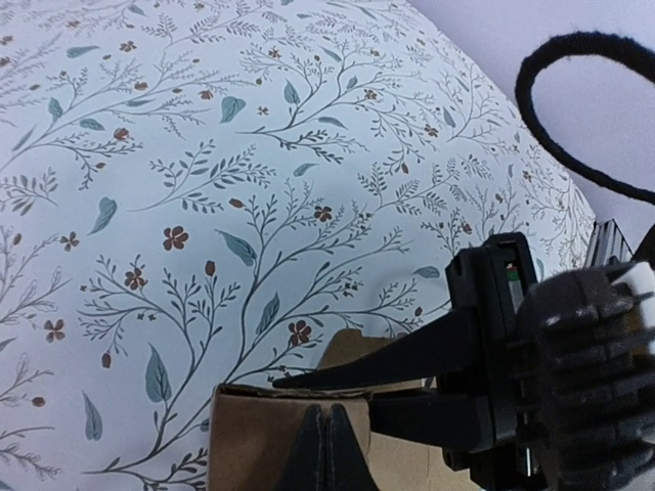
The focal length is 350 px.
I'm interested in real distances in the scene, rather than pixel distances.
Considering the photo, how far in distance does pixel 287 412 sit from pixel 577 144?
2.047ft

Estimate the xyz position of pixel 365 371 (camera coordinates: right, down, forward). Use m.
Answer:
(0.014, 0.045, 0.114)

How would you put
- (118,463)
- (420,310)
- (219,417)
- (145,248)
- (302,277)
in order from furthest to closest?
(420,310) → (302,277) → (145,248) → (118,463) → (219,417)

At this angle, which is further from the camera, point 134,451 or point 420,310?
point 420,310

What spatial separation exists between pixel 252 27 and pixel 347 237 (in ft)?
0.833

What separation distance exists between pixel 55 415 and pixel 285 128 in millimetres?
257

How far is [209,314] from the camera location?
191 millimetres

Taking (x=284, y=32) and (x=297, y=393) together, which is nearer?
(x=297, y=393)

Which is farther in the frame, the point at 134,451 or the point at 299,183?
the point at 299,183

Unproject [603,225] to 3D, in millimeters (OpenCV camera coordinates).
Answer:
(515, -28, 503)

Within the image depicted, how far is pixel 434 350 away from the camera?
0.108m

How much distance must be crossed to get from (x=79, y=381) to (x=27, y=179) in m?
0.138

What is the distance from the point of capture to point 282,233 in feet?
0.760

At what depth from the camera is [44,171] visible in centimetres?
18.1

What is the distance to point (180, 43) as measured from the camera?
0.895 feet

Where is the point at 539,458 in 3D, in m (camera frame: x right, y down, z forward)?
(0.074, 0.075, 0.087)

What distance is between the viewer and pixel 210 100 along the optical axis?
0.840 ft

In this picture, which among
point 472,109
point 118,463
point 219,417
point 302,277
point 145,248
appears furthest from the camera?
point 472,109

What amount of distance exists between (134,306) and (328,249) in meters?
0.131

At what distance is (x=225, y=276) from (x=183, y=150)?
0.098 metres

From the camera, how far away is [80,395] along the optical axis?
0.469 ft

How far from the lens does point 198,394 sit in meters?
0.170

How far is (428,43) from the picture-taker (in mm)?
458
